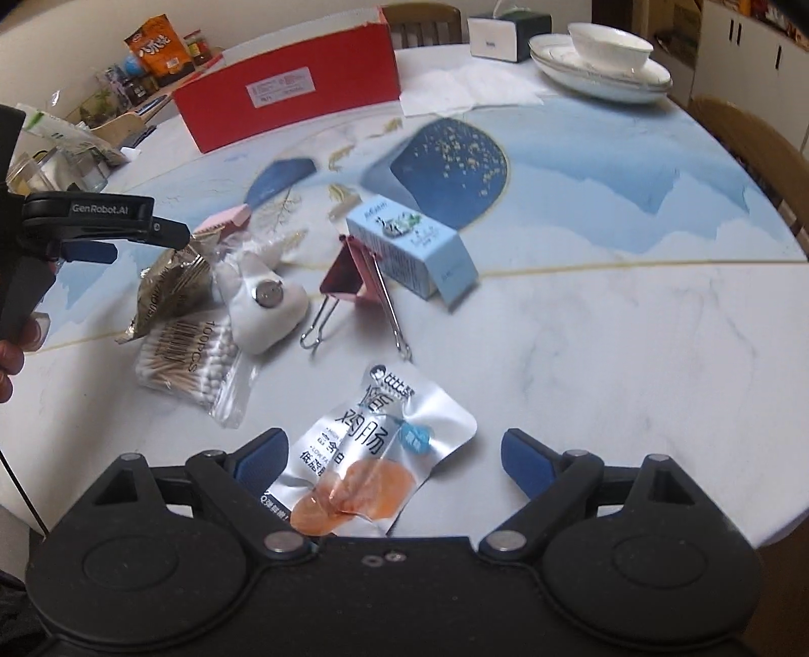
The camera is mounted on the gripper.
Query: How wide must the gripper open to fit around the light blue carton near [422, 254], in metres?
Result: 0.044 metres.
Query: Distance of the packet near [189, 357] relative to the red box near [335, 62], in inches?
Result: 14.4 inches.
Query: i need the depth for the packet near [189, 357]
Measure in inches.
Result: 8.2 inches.
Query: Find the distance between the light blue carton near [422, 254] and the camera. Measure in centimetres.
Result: 19.9 centimetres.
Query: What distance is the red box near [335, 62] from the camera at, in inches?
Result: 13.5 inches.
